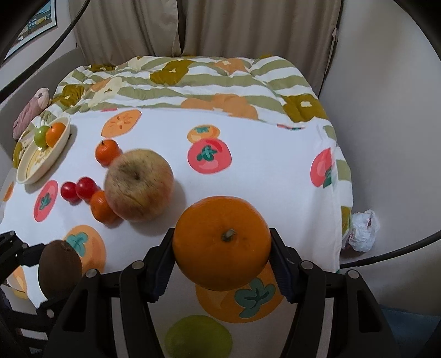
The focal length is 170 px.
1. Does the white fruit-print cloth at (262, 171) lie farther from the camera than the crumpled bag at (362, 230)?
No
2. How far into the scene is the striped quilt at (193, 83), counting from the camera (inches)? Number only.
25.2
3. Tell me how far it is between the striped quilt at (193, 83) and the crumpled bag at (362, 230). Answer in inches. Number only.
35.5
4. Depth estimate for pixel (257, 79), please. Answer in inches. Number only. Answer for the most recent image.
24.5
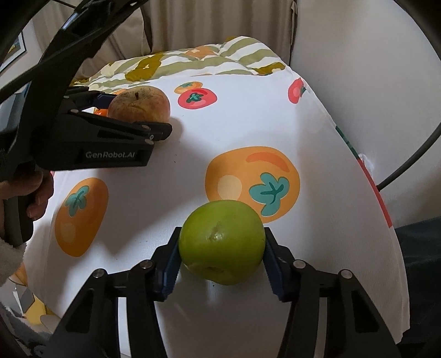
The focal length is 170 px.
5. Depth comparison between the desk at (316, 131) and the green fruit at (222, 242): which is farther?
desk
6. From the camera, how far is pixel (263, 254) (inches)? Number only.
4.0
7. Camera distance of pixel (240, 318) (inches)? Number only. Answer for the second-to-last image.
4.8
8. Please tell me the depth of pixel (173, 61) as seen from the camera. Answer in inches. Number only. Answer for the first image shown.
29.4
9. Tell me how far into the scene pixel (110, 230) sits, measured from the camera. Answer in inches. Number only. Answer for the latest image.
5.2
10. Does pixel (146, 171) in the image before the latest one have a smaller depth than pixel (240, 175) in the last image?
Yes
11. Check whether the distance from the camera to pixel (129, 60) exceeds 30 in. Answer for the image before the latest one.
Yes
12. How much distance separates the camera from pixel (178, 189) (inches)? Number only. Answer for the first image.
7.6
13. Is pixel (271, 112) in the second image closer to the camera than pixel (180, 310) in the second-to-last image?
No
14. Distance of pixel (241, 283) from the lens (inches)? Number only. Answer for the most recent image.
4.4
